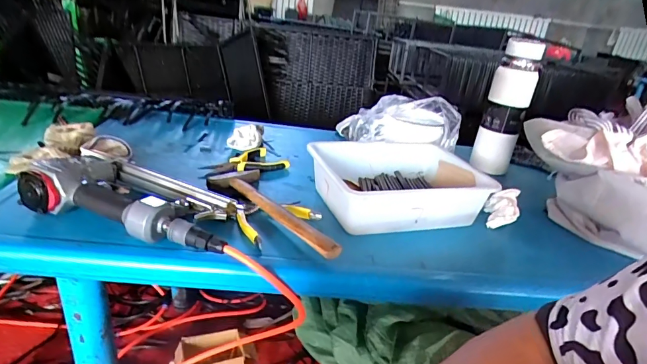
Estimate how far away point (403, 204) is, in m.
0.647
